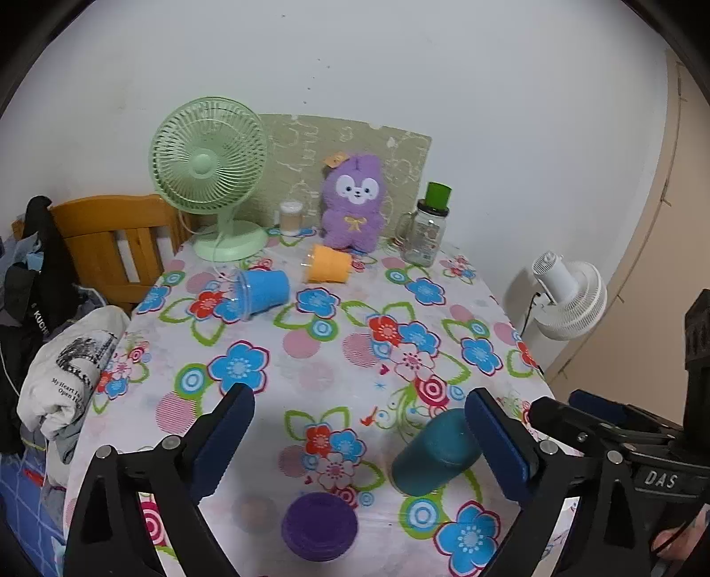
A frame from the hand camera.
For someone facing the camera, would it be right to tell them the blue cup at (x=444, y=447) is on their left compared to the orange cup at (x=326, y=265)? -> yes
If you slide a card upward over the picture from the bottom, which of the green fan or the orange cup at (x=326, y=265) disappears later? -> the green fan
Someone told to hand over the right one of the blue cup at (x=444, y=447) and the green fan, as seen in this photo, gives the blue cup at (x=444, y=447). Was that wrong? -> no
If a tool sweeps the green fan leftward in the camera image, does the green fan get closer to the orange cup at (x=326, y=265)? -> no
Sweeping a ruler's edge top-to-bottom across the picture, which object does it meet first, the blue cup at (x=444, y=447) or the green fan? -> the green fan
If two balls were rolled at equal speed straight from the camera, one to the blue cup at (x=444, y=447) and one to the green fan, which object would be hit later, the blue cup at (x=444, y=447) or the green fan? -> the green fan
